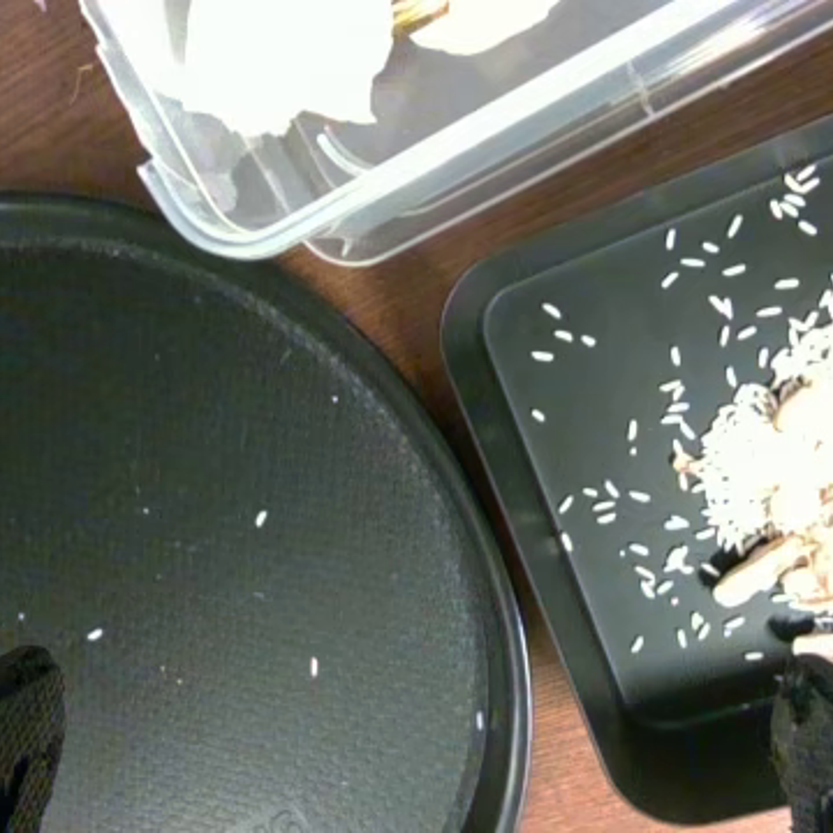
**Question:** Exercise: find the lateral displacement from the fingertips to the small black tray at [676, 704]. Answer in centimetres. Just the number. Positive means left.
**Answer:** -9.2

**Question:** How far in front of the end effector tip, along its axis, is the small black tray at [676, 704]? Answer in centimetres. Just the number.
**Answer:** 12.7

